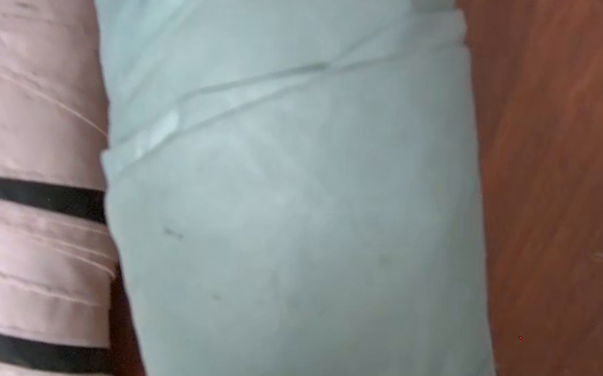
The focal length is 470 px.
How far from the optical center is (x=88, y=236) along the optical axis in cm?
10.8

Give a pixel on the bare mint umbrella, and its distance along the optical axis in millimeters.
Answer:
[296,220], 66 millimeters

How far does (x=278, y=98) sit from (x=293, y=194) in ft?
0.039

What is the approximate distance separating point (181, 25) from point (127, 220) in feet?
0.091

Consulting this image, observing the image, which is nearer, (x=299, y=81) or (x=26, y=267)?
(x=299, y=81)

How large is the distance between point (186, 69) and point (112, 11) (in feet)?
0.065

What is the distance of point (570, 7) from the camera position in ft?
0.335

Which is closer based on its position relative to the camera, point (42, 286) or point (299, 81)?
point (299, 81)

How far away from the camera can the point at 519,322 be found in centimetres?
10.2

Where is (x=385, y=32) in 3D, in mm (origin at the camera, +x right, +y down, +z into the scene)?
(12, -19, 68)

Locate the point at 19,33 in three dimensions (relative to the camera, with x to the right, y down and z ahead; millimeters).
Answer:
(-52, -26, 101)

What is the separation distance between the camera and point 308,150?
0.066m

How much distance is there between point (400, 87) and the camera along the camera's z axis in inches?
2.65

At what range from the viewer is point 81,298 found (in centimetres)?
10.9

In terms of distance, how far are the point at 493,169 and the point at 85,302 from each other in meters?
0.096

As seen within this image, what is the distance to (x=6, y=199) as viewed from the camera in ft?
0.326

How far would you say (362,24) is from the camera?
0.222 feet
